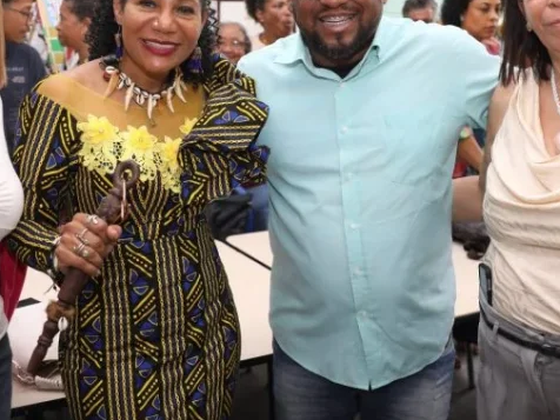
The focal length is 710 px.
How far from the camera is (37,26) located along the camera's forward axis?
4.83 metres

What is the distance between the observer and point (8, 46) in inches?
129

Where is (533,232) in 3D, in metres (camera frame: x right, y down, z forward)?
(0.50, 0.04, 1.42)

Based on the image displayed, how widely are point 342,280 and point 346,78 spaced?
49 cm

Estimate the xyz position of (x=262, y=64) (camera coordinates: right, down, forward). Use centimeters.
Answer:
(-4, -38, 184)

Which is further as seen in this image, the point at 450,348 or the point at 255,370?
the point at 255,370

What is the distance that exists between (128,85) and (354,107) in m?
0.54

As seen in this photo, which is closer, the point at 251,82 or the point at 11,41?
the point at 251,82

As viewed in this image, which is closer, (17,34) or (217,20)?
(217,20)

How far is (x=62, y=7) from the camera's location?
14.7ft

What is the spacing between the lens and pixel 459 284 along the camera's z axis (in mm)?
2706

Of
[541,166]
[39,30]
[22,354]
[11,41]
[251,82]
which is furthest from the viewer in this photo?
[39,30]

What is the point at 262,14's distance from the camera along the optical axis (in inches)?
193

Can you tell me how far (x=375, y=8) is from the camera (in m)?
1.73

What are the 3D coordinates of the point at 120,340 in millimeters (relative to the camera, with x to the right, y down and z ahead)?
(-340, 277, 1537)

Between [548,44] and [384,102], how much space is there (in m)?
0.41

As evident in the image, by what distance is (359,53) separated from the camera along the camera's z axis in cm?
175

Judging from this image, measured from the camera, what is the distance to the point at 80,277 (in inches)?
55.3

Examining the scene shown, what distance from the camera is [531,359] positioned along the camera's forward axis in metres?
1.46

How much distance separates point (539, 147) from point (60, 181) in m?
1.01

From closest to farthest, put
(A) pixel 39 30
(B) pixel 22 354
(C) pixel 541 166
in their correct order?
(C) pixel 541 166
(B) pixel 22 354
(A) pixel 39 30

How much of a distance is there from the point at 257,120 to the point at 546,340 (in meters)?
0.76

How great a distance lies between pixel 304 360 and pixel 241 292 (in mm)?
868
